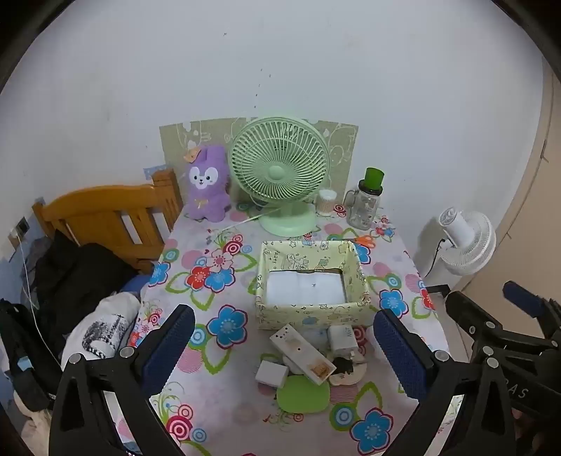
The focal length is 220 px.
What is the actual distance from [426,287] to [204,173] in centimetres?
155.2

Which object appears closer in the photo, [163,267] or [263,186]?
[263,186]

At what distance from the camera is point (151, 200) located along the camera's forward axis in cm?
63.6

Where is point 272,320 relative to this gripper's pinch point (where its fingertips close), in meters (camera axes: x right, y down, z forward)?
(-0.019, 0.103, 0.244)

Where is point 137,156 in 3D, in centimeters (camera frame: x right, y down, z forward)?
(-48.7, -29.8, 56.0)

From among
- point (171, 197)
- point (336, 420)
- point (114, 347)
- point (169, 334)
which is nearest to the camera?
point (169, 334)

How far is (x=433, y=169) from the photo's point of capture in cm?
64.8

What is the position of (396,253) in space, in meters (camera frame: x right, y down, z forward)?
(0.339, 0.024, 0.581)

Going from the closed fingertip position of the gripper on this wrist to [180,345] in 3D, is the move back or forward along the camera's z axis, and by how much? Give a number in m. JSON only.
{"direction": "back", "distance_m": 0.045}

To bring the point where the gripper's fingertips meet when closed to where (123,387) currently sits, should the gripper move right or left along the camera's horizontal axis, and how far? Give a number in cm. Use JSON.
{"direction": "left", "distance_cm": 5.1}

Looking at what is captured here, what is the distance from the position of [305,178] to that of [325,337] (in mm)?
331

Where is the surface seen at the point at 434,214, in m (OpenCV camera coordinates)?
(0.695, -0.138, 0.802)

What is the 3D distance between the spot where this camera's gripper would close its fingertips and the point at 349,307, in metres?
0.25

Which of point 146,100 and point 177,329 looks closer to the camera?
point 177,329

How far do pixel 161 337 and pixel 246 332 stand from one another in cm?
35.7

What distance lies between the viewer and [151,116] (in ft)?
1.57

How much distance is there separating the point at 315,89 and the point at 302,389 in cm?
70.5

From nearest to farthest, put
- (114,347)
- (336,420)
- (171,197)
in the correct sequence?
(336,420), (114,347), (171,197)

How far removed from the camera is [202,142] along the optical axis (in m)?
0.57

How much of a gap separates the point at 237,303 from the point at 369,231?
454 millimetres

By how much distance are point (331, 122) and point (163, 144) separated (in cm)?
52.1

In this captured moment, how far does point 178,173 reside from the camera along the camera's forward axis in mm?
630

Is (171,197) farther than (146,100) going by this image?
Yes

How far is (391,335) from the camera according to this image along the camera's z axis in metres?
0.09

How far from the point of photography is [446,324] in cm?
113.0

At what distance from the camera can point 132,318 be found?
548mm

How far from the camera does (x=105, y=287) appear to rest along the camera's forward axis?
25.11 inches
